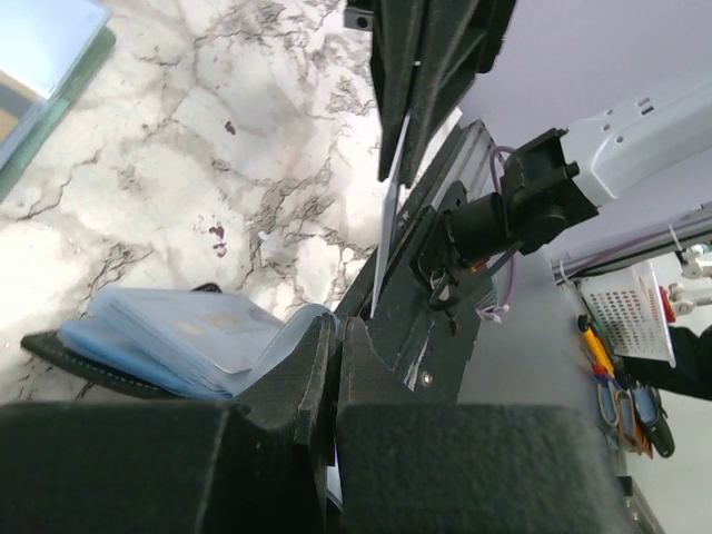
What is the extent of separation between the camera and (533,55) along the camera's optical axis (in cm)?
61.6

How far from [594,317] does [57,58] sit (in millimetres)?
926

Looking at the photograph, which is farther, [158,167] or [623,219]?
[623,219]

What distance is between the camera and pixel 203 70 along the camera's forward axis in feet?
0.937

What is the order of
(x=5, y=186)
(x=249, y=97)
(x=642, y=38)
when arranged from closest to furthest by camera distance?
1. (x=5, y=186)
2. (x=249, y=97)
3. (x=642, y=38)

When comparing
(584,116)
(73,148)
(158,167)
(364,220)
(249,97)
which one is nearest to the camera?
(73,148)

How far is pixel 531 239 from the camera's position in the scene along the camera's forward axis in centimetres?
40.5

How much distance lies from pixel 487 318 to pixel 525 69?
15.29 inches

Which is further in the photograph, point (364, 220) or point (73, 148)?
point (364, 220)

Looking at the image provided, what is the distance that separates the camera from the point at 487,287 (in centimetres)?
51.7

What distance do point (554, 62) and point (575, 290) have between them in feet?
1.383

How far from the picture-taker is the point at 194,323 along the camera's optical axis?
16.0 centimetres

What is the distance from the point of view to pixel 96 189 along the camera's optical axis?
208 millimetres

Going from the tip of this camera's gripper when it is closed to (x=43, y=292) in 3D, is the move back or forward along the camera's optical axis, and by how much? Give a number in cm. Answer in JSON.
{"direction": "forward", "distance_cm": 2.9}

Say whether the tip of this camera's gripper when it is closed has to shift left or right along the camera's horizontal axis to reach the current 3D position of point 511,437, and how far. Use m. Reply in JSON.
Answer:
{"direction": "right", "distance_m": 0.018}

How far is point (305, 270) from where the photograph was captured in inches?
11.80

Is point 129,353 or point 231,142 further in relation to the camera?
point 231,142

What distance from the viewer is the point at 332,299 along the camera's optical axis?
31.0 cm

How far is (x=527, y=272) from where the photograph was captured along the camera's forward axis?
0.649m

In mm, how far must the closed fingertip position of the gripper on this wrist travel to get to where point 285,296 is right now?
135

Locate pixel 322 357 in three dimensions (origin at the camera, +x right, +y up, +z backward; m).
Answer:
(-0.009, -0.021, -0.107)

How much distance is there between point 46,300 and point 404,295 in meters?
0.266

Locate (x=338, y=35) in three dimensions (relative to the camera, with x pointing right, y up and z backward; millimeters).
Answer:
(-22, 243, -444)

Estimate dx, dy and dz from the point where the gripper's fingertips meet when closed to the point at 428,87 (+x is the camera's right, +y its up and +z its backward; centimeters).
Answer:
(3.3, 9.0, -1.7)

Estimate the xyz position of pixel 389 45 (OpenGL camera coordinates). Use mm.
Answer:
(11, 86, -165)

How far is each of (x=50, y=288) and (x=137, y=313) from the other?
0.222 ft

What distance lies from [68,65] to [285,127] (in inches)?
6.06
